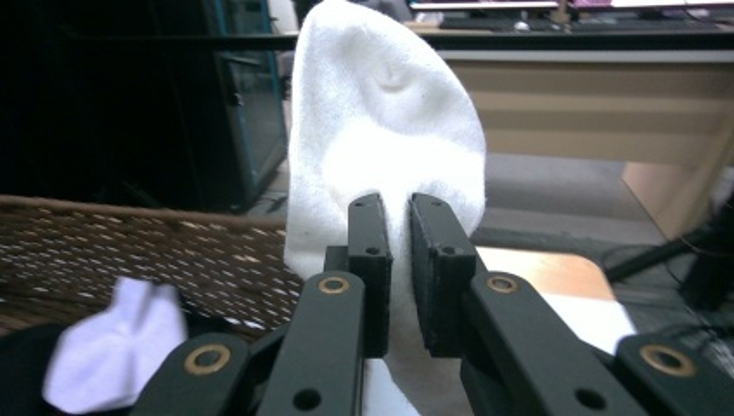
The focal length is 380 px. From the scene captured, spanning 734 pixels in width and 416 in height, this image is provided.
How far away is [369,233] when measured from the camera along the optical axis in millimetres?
87

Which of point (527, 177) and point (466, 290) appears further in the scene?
point (527, 177)

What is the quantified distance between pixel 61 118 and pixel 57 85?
0.368 feet

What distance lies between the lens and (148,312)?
0.296m

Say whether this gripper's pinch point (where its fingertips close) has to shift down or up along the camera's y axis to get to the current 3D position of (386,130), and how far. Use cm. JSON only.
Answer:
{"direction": "up", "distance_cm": 3.5}

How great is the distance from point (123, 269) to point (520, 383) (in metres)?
0.353

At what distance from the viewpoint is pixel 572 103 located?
51.61 inches

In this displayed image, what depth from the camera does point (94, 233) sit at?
0.302 m

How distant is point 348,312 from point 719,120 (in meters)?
1.699

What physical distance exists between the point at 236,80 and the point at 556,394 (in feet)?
5.418

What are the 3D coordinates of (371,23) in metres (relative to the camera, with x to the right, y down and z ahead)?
(0.002, -0.059, 0.120)

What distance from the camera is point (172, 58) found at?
3.984 ft

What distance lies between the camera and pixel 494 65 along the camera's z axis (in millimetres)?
1297

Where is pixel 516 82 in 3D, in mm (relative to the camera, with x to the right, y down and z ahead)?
(530, -443, 1311)

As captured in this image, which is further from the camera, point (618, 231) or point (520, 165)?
point (520, 165)

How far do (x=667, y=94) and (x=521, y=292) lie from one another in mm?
1571

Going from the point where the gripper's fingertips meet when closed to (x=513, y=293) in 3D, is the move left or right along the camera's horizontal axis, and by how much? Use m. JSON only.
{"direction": "right", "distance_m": 0.018}

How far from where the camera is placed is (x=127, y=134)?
1.402 metres

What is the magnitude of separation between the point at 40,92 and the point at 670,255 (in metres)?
2.084

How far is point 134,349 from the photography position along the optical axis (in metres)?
0.278

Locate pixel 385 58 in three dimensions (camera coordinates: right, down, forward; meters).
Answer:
(0.007, -0.050, 0.123)

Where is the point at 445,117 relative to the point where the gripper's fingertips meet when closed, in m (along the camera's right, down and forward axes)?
(0.019, -0.040, 0.018)

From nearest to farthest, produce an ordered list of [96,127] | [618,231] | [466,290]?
1. [466,290]
2. [96,127]
3. [618,231]

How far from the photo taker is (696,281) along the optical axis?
1133 millimetres

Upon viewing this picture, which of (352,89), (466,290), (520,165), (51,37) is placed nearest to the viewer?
(466,290)

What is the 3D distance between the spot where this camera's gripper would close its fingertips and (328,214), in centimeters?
2.4

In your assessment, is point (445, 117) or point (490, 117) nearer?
point (445, 117)
